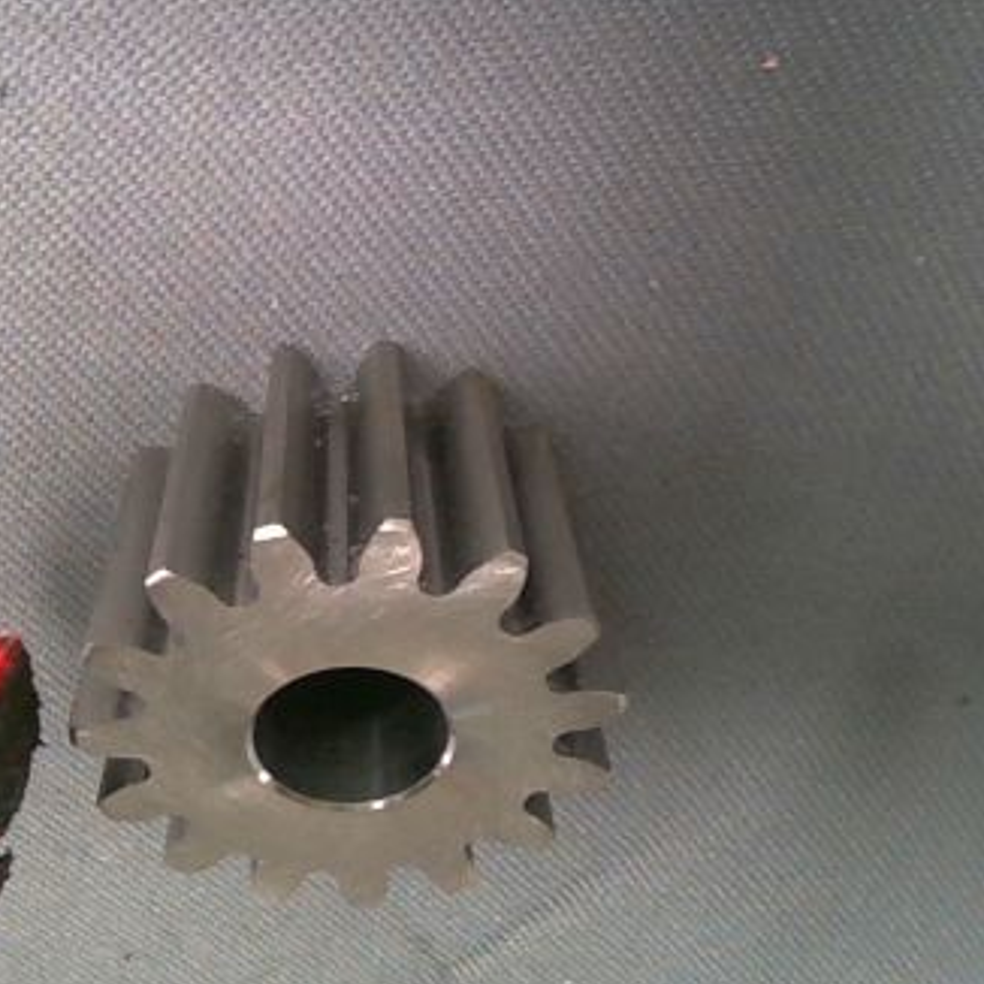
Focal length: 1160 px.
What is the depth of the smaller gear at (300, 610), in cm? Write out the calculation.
Real size: about 3.6 cm
Endpoints: (110, 564), (571, 676)
Size in the image = sqrt((571 - 110)^2 + (676 - 564)^2) = 474 px
Depth = focal length * real size / size in the image = 1160 * 3.6 / 474 = 8.8 cm
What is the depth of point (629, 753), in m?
0.126
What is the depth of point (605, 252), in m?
0.096
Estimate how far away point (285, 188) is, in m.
0.091
